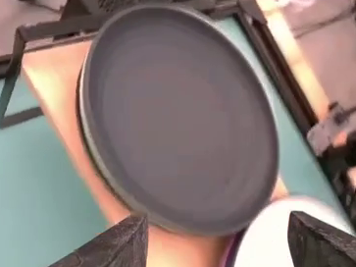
Left of the end effector or right of it, where's the dark grey plate @ (179, 117)?
Answer: left
Along the gripper's pointing direction, how far is the fingertip plane from the dark grey plate @ (179, 117)? Measure in centimeters.
Answer: 20
